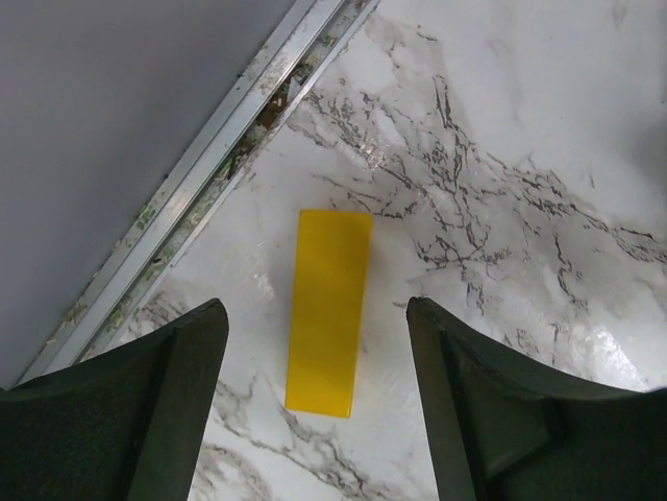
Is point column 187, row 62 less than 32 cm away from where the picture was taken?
yep
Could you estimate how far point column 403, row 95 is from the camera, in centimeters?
16.5 cm
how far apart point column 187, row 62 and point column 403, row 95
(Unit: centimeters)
8.6 cm
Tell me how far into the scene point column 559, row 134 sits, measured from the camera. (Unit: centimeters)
16.0 cm
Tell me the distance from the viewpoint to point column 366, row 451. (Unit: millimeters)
191 mm
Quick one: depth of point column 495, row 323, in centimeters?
17.4 cm
